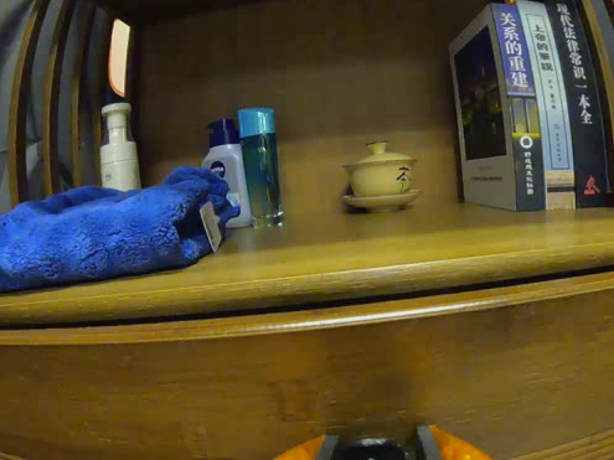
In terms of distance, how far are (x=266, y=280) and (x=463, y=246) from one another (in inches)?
4.19

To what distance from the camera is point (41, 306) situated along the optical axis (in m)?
0.198

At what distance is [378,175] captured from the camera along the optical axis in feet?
1.508

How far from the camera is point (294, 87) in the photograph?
0.550m

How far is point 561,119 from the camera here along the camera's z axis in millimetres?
331

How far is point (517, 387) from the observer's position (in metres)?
0.132

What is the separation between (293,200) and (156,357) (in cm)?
44.4

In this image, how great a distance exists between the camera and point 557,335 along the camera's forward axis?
0.426 feet

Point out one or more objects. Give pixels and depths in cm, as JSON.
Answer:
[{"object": "countertop", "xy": [378, 265], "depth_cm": 18.4}]

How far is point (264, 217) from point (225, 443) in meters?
0.352

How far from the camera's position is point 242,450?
0.461ft

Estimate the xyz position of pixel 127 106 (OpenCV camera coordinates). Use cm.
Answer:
(-23.0, -18.2, 45.5)

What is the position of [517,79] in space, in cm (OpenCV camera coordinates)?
(19.5, -17.6, 33.4)

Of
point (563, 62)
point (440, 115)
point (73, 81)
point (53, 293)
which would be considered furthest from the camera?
point (440, 115)

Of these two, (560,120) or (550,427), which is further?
(560,120)

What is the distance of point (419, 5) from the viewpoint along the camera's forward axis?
519 mm

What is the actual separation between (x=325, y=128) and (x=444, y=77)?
0.194 metres

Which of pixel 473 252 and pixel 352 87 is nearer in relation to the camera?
pixel 473 252
